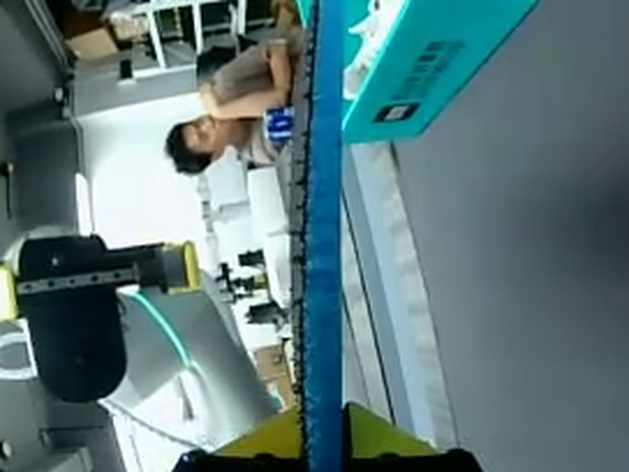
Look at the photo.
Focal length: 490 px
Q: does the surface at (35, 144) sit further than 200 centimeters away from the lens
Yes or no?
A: Yes
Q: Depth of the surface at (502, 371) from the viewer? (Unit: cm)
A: Around 60.6 centimeters.
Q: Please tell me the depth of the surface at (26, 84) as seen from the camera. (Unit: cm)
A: About 425.0 centimeters.
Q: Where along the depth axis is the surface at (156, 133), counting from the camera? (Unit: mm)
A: It's about 4699 millimeters away.
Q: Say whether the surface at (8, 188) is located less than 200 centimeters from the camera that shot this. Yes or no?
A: No
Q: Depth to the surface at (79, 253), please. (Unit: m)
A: It's about 0.297 meters away.
